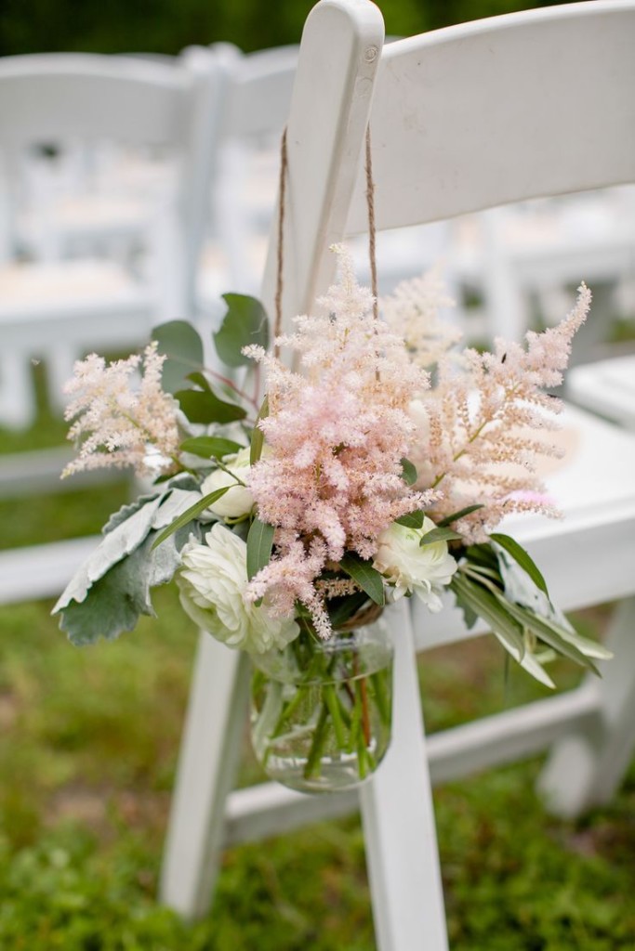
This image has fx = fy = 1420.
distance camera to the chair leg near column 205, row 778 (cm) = 128
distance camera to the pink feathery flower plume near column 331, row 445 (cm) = 83
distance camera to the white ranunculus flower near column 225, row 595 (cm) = 85
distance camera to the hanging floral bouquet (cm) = 84
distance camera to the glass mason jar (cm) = 101
